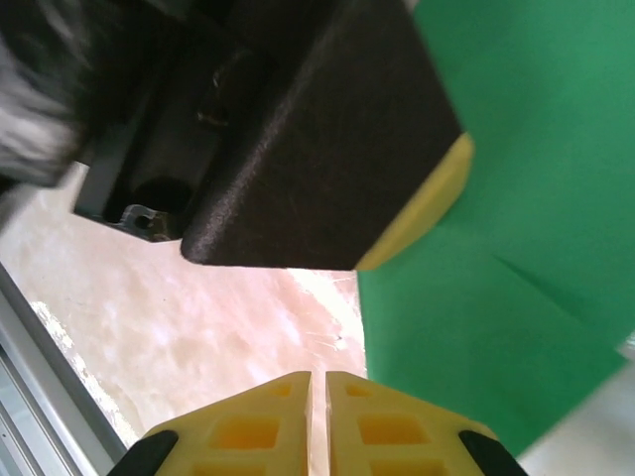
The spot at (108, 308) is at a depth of 179 mm.
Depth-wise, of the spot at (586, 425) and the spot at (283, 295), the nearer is the spot at (586, 425).
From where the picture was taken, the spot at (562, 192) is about 100 mm away.
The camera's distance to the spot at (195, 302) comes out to 157 mm.
